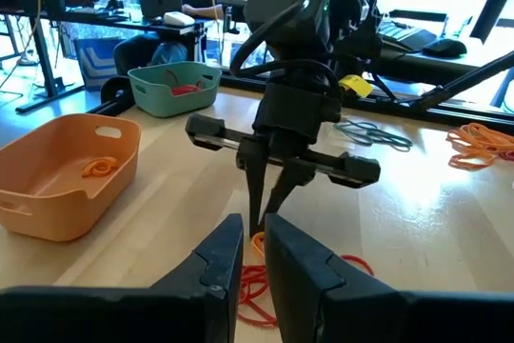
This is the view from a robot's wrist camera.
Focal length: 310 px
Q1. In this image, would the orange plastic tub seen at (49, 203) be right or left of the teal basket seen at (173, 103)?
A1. Left.

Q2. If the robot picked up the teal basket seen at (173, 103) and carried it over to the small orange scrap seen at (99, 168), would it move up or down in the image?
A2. Down.

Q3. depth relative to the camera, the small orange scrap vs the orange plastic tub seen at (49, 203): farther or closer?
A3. Farther.

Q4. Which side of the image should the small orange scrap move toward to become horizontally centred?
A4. Right.

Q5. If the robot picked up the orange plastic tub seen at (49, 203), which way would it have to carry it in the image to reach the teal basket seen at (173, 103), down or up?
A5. Up.

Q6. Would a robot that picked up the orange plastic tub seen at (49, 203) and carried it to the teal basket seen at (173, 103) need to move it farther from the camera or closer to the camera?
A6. Farther.

